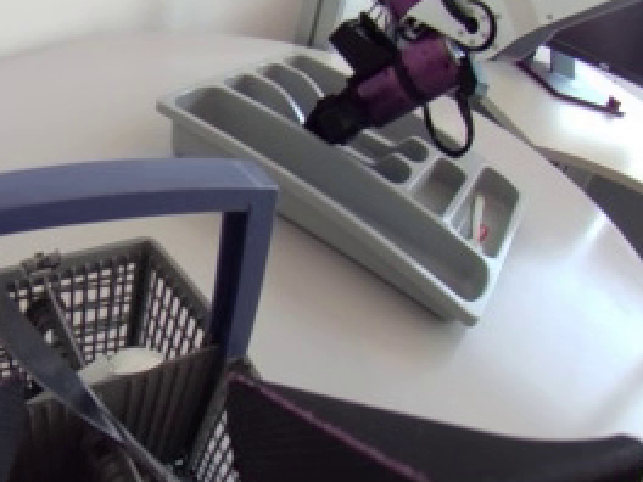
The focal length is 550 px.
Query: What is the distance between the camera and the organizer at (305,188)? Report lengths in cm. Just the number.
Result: 47.8
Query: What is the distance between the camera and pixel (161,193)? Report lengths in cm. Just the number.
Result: 14.5
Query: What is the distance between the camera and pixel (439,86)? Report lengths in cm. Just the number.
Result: 47.8
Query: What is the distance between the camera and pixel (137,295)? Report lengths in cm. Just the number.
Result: 27.7
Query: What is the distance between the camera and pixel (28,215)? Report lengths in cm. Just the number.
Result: 11.9
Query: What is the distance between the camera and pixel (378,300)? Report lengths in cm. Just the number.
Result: 47.2
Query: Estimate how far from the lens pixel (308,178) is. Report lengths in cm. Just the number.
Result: 56.2
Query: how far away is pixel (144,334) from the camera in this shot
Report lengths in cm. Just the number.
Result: 28.8
